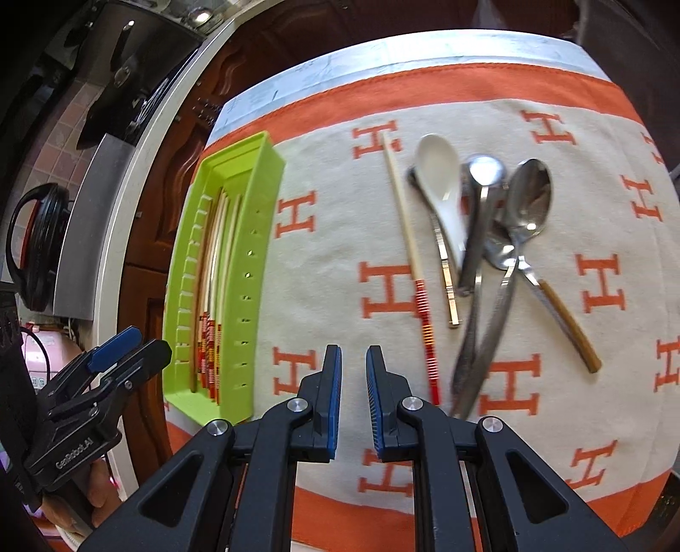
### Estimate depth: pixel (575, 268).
Estimated at 14.2 centimeters.

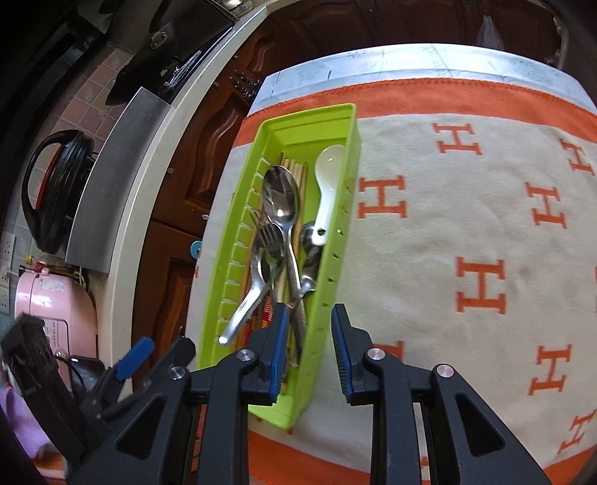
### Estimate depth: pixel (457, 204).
Estimated at 17.0 centimeters.

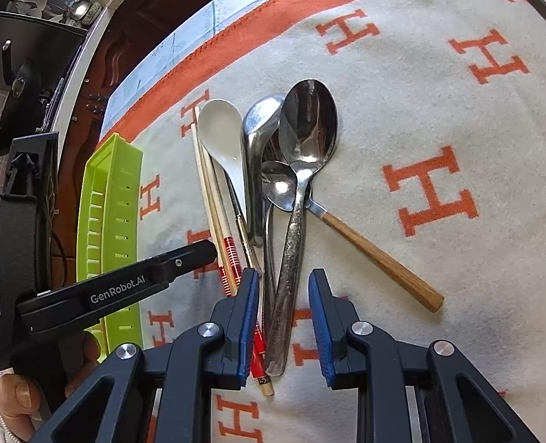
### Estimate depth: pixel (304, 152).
Estimated at 17.6 centimeters.

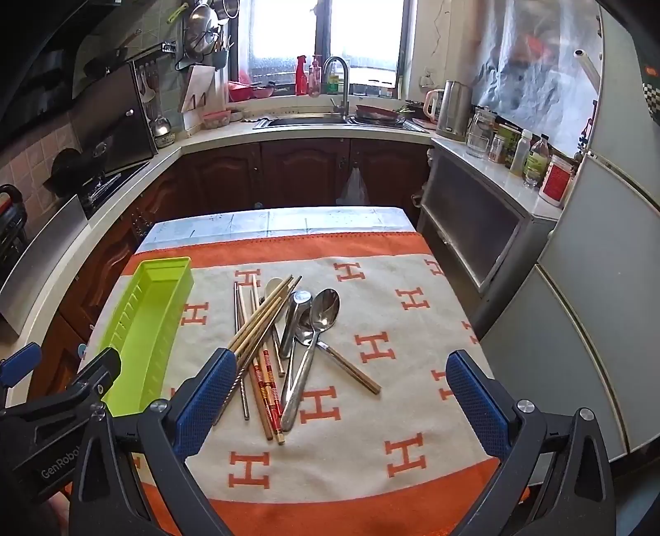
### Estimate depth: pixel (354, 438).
Estimated at 24.9 centimeters.

